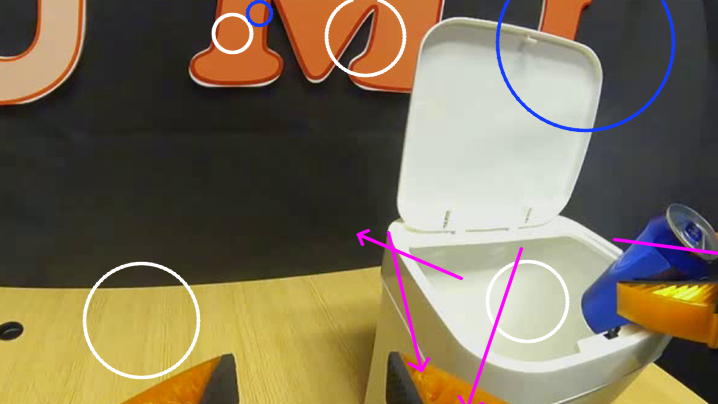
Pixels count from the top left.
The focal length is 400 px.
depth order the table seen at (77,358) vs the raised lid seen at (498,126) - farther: The table.
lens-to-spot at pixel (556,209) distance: 38.1 centimeters.
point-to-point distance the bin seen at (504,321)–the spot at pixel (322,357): 26.7 centimeters.
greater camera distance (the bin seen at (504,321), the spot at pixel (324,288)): The spot at pixel (324,288).
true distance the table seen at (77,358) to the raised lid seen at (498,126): 62.2 centimeters.
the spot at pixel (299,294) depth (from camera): 64.7 centimeters.
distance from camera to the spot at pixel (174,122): 44.1 centimeters.
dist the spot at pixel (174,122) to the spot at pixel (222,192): 13.3 centimeters.
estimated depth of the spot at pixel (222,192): 51.8 centimeters.
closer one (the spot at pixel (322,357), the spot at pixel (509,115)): The spot at pixel (509,115).
